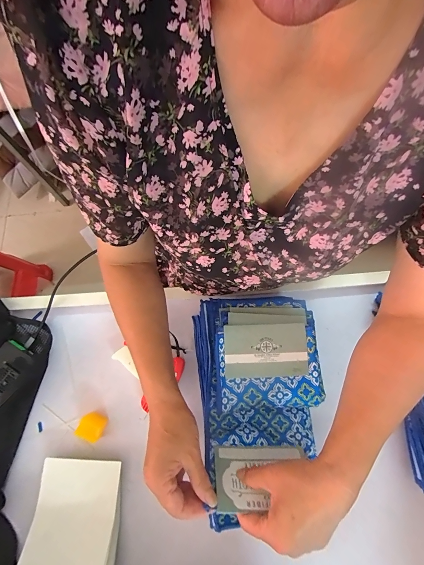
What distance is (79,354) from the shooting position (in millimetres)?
468

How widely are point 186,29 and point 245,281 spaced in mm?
213

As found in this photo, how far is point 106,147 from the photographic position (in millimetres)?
193

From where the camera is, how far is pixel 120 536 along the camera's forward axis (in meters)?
0.381

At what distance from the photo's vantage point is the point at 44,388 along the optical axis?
452 millimetres

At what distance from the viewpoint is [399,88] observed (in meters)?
0.157

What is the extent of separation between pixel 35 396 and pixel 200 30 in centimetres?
53.9

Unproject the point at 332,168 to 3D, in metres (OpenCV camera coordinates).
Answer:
(0.094, -0.089, 0.199)

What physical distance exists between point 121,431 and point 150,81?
0.478 meters

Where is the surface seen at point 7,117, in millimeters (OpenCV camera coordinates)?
(-914, -735, 1143)

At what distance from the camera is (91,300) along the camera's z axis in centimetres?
47.8

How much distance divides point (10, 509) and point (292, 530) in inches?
16.41

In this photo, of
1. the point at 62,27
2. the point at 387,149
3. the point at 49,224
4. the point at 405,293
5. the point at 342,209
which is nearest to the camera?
the point at 62,27

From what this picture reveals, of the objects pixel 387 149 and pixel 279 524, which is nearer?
pixel 387 149

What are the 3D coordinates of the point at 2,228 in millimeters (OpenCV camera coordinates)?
(-1055, -274, 1293)

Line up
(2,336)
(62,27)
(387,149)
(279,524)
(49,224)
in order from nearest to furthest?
(62,27), (387,149), (279,524), (2,336), (49,224)

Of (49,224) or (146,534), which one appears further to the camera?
(49,224)

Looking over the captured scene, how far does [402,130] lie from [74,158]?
9.93 inches

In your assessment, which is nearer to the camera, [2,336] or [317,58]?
[317,58]

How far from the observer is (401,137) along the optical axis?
0.180m

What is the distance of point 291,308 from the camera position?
41.5 centimetres

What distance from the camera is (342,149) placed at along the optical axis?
188mm

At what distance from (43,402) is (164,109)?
0.497 meters
